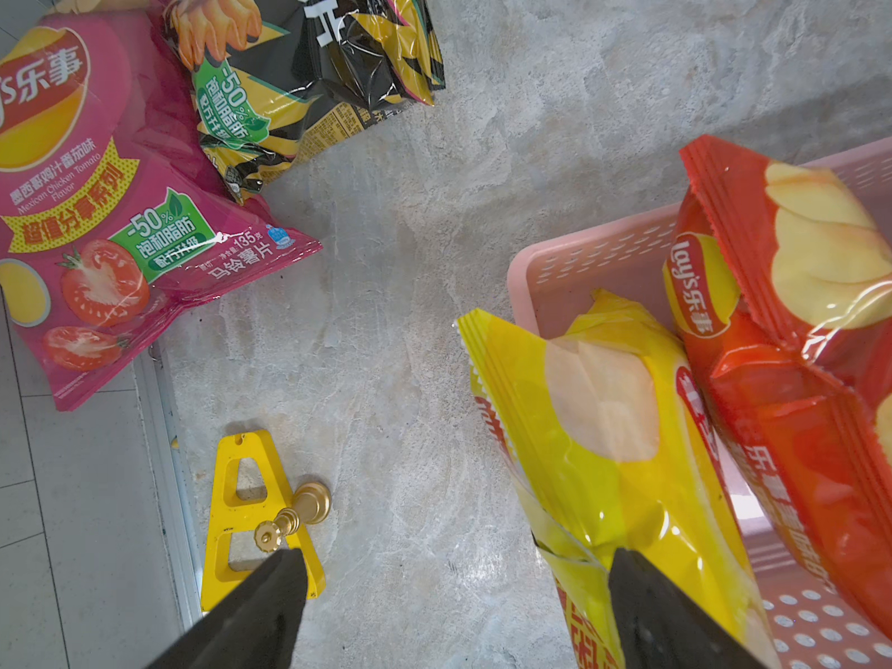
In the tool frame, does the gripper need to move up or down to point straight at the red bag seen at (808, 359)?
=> In the gripper's own frame, the vertical direction toward the red bag seen at (808, 359) is up.
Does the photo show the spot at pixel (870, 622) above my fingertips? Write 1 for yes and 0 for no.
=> 0.
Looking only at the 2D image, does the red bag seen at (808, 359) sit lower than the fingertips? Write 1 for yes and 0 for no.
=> 0.
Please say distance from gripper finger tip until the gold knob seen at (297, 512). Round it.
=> It's 22 cm.
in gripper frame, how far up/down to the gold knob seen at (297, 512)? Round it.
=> In the gripper's frame, the vertical correction needed to align with the gold knob seen at (297, 512) is 13 cm down.
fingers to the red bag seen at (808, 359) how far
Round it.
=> Looks like 13 cm.
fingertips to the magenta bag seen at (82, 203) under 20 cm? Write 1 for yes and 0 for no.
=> 0
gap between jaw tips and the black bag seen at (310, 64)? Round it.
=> My estimate: 27 cm.
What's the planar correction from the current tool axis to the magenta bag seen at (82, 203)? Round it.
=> Go 23 cm to the left and 6 cm up.
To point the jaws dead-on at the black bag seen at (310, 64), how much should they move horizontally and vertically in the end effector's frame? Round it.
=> Aligning the claw with the black bag seen at (310, 64) in the tool frame takes 9 cm to the left and 13 cm up.
